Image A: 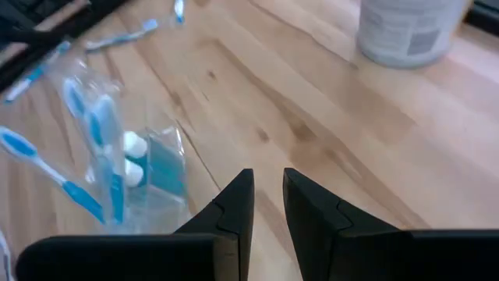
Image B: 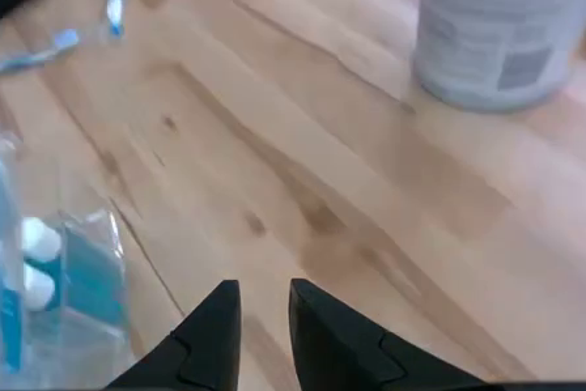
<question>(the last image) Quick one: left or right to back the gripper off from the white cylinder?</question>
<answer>Left</answer>
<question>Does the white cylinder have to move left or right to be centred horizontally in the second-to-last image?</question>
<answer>Left</answer>
